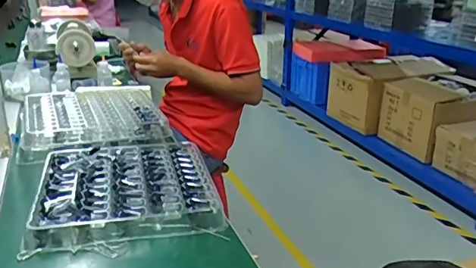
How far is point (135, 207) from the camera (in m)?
0.677
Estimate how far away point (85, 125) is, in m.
0.922
